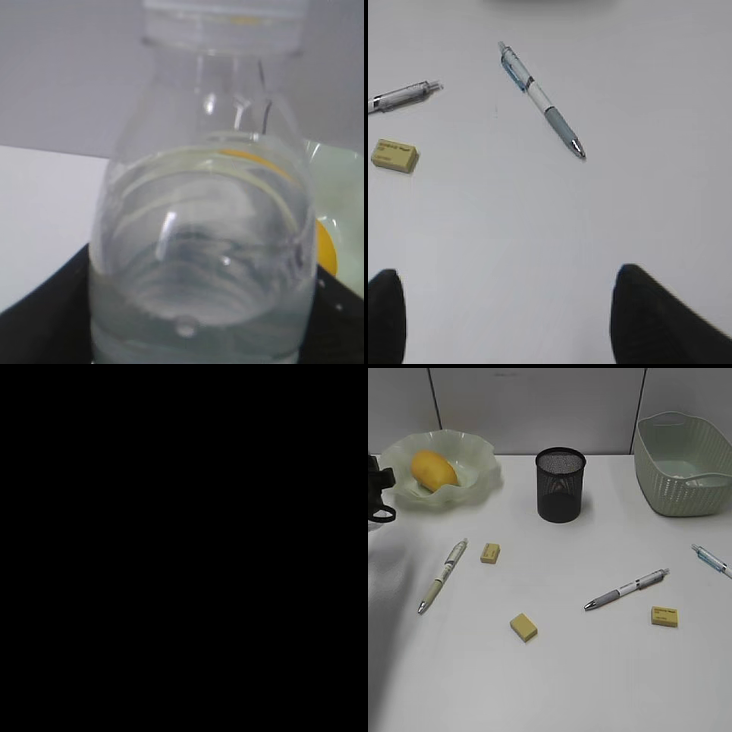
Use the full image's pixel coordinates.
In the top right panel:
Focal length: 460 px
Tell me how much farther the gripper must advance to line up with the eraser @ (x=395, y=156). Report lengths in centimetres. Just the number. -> 26.8
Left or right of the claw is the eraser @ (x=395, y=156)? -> left
